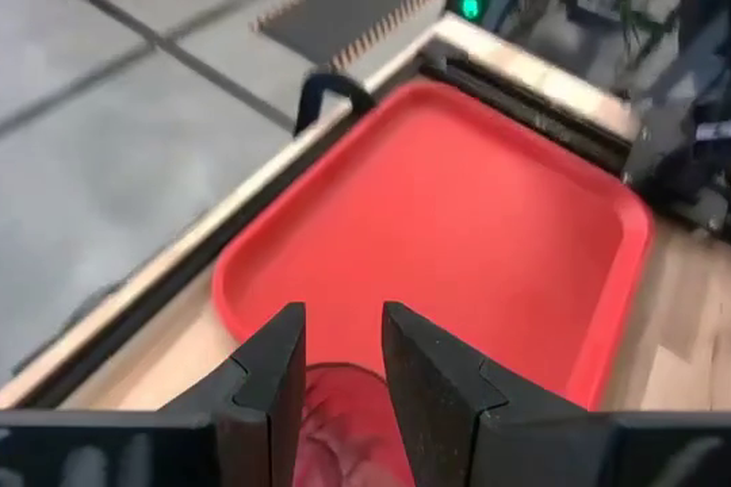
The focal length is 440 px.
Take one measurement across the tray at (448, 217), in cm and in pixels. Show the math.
Real size ~ 37.5 cm
Opposite edges: (283, 194), (627, 304)
Size in the image = sqrt((627 - 283)**2 + (304 - 194)**2) = 361 px
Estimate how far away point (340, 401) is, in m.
0.370
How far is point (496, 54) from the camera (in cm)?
68.7
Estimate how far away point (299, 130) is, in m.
0.617
